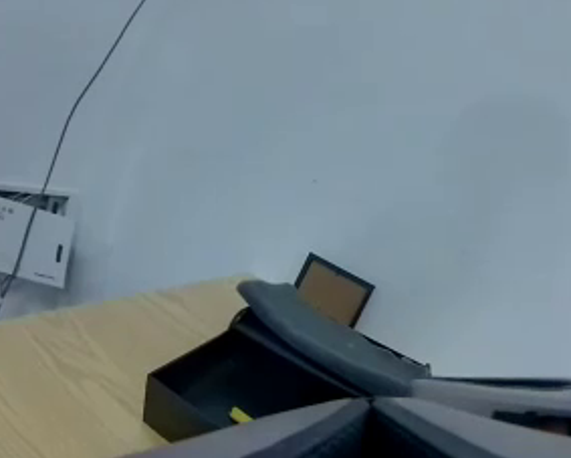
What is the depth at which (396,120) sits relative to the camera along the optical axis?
0.552 meters

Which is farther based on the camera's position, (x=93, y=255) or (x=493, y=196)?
(x=93, y=255)

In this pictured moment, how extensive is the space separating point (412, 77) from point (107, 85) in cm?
79.3

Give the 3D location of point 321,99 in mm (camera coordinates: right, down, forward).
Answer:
(68, -274, 618)

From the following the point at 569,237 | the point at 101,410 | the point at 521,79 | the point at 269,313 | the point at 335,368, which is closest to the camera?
the point at 101,410

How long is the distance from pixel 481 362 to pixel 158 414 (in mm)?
546

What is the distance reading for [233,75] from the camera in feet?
2.329

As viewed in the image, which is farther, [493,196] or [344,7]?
[344,7]

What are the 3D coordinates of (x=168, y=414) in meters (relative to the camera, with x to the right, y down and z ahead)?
(-0.102, 0.148, 0.227)

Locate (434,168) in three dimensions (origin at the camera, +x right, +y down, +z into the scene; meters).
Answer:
(0.276, -0.119, 0.520)

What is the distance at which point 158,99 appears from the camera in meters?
0.799

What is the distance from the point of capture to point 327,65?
0.616 m

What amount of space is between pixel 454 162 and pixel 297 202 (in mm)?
324

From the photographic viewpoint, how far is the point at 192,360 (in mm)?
285

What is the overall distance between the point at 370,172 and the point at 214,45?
530 millimetres

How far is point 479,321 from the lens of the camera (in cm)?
47.7

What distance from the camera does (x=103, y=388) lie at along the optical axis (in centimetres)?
26.1

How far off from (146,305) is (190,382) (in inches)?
6.48

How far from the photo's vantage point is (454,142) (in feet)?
1.652

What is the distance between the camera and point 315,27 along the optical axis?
2.070ft

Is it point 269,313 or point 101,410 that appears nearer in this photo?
point 101,410

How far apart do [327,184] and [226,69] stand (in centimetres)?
39.5

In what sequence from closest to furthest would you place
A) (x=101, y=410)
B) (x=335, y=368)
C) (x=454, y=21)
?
(x=101, y=410), (x=335, y=368), (x=454, y=21)
